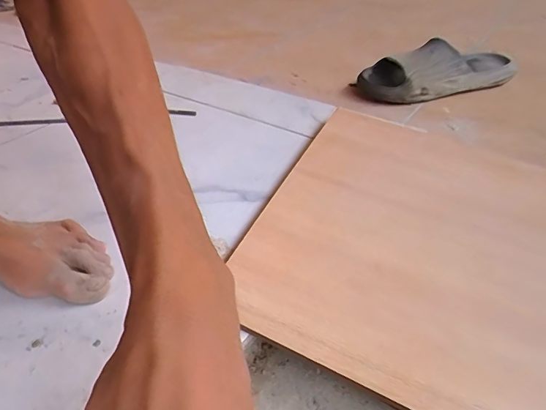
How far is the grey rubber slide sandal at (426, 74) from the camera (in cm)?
76.8
